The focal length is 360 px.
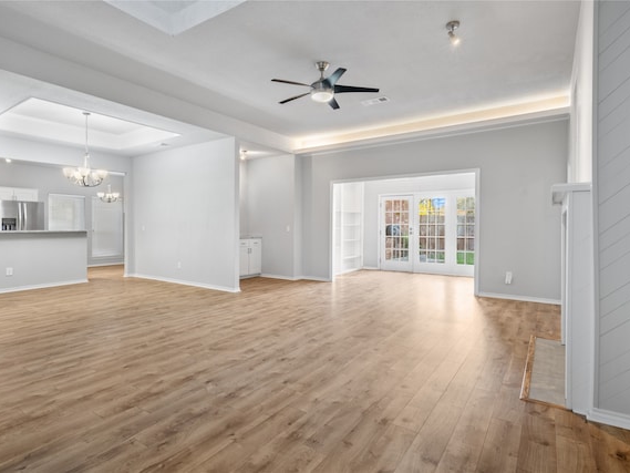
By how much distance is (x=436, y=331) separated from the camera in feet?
12.9

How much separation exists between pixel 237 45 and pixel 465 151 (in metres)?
4.12

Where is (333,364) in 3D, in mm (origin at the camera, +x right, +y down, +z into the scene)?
(153, 1068, 2983)

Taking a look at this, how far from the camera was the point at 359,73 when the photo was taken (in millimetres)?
4448

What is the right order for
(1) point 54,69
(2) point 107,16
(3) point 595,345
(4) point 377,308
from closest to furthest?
(3) point 595,345, (2) point 107,16, (1) point 54,69, (4) point 377,308

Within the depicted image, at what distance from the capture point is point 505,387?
260 centimetres

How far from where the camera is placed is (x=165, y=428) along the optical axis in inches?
79.2

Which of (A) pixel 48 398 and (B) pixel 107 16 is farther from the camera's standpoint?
(B) pixel 107 16

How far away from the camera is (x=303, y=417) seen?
7.07 ft

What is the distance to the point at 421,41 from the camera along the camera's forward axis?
3676 millimetres

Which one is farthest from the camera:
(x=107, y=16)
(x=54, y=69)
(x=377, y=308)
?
(x=377, y=308)

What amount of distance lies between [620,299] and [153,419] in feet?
9.12

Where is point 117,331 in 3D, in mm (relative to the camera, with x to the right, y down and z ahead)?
(-2160, 1042, 3869)

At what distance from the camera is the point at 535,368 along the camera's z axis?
296 cm

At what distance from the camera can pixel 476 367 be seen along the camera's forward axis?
2.96 meters

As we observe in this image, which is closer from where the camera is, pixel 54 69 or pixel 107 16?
pixel 107 16

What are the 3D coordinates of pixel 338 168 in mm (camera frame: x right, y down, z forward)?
(472, -1395, 7408)

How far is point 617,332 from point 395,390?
1341mm

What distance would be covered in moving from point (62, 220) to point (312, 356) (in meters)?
9.34

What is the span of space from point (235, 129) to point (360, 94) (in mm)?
2345

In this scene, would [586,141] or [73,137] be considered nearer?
[586,141]

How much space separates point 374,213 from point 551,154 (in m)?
4.65

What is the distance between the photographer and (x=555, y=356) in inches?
126
